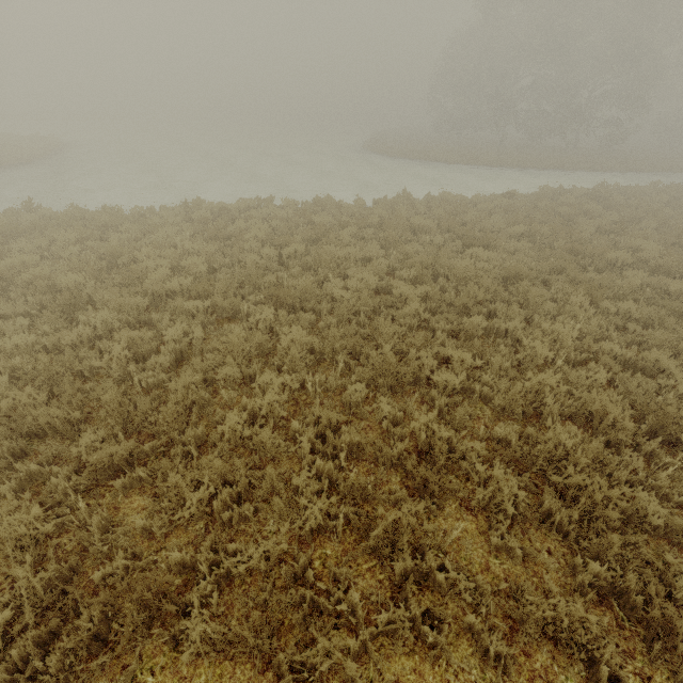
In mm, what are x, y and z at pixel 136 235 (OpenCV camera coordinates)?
(-6274, -3243, 10430)

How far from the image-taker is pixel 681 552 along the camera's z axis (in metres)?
3.75

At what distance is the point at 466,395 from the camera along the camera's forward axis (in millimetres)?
5676

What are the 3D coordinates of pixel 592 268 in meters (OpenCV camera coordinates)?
(7.07, -2.06, 9.61)

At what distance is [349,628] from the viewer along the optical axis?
3.12m

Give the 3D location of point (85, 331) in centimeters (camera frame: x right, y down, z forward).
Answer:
(-450, -18, 601)

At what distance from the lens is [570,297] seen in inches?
307

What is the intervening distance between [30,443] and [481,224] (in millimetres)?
13139

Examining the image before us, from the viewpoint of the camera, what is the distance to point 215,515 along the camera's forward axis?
154 inches

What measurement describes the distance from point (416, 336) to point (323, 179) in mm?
19791

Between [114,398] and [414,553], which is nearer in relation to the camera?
[414,553]

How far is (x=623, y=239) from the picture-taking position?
11750 millimetres

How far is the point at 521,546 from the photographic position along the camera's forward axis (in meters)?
3.64

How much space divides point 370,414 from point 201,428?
95.5 inches

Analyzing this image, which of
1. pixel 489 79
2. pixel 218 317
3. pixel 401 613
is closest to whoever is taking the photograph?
pixel 401 613

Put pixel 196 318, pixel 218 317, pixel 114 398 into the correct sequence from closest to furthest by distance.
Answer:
pixel 114 398 < pixel 196 318 < pixel 218 317

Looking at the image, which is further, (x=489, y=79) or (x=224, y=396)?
(x=489, y=79)

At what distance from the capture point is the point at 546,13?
98.2 feet

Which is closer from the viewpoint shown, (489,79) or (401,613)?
(401,613)
